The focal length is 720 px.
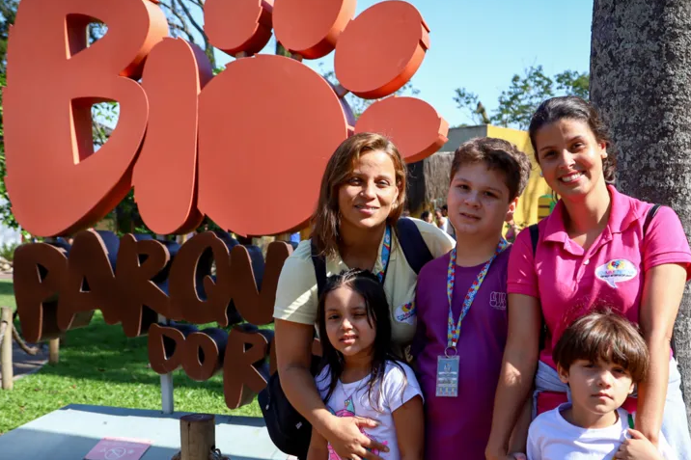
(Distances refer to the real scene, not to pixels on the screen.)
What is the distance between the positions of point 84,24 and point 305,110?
243 cm

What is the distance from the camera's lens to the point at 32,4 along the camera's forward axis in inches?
249

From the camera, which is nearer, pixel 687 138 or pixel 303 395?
pixel 303 395

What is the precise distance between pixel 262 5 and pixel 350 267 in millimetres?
3300

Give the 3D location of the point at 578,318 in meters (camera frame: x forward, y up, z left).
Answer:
(1.82, -0.23, -0.60)

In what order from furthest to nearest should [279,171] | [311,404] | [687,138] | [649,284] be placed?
[279,171], [687,138], [311,404], [649,284]

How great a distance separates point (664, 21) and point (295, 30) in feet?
8.48

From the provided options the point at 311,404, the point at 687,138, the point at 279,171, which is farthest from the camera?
the point at 279,171

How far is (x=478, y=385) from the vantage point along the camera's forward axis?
2025 mm

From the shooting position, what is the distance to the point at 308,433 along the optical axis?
2.47m

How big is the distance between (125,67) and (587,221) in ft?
14.7

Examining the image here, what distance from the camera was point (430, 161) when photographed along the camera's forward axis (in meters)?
12.1

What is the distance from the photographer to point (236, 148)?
521 cm

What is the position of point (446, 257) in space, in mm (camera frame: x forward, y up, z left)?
(2210, -84, -312)

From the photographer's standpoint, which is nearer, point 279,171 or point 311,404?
point 311,404

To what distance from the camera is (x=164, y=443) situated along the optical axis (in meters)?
5.56

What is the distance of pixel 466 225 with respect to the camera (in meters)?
2.08

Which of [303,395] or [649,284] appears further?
[303,395]

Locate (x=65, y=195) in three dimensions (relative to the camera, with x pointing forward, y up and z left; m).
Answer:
(5.94, 0.27, 2.21)

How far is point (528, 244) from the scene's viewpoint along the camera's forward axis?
2000 mm

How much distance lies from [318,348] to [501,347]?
151 centimetres

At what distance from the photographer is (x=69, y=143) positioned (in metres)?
5.94

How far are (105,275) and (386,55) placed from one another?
2763mm
